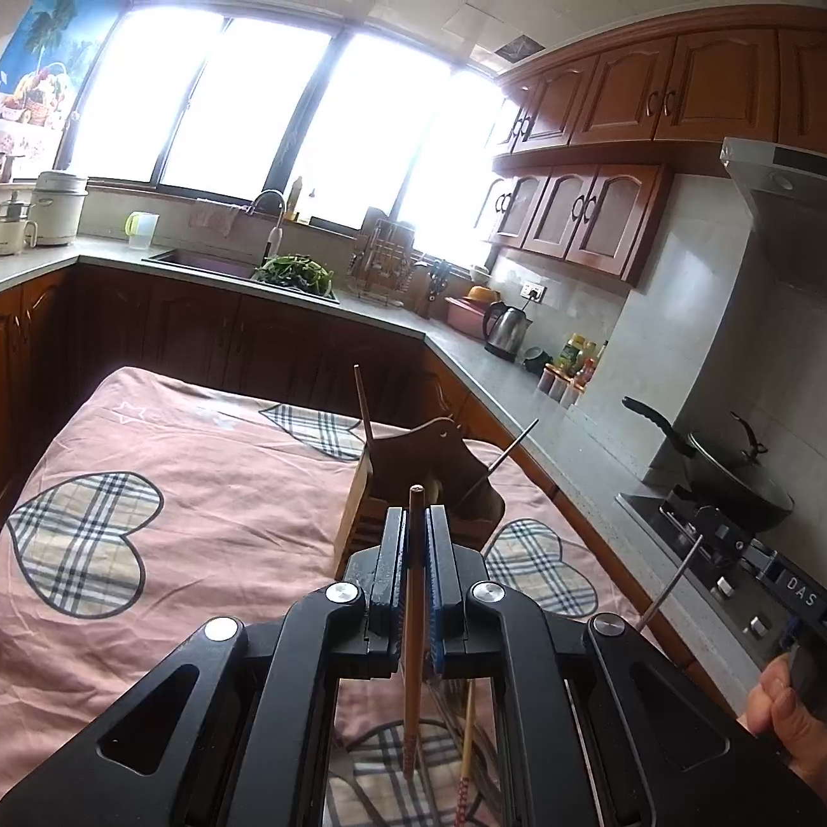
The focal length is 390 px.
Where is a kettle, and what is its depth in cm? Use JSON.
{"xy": [508, 328], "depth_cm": 163.3}
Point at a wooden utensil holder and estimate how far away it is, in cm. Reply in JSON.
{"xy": [424, 465], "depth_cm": 41.2}
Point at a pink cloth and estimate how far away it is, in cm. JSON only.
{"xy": [208, 446], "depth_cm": 50.0}
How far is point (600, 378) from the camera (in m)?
1.088
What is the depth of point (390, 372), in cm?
155.3
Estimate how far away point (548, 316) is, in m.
1.696
